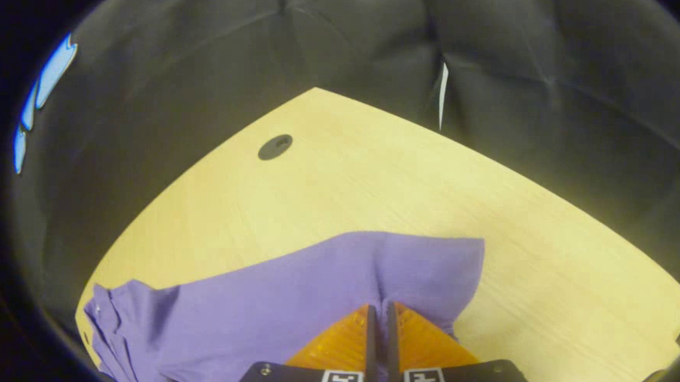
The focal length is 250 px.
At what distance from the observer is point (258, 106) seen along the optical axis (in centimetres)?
43.1

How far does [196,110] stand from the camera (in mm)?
369

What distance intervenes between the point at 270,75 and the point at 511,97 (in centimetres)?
45.5

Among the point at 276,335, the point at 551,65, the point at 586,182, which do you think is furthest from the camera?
the point at 586,182

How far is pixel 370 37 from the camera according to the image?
1.288 feet

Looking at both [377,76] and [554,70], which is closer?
[554,70]

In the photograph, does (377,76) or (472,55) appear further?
(377,76)

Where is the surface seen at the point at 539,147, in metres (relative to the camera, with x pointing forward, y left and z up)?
(0.362, -0.385, 0.103)

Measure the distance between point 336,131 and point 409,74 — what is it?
0.297 meters

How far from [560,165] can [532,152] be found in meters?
0.070

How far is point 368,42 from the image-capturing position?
15.77 inches

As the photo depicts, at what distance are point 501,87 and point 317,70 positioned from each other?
1.175ft

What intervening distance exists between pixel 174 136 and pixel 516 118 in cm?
64.6

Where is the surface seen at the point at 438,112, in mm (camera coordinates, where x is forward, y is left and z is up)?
(574, -247, 236)

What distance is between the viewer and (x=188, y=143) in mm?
393

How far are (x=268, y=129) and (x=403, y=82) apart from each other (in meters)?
0.315

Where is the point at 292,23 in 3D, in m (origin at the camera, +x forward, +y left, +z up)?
(0.343, 0.103, 0.340)

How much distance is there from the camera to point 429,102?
544 mm

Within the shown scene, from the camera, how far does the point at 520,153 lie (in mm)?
408

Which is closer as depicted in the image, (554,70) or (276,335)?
(276,335)

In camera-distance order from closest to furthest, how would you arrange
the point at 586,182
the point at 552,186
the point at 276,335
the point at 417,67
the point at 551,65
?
the point at 276,335 → the point at 551,65 → the point at 586,182 → the point at 552,186 → the point at 417,67

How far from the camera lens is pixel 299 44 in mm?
378

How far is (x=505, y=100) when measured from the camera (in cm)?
36.7
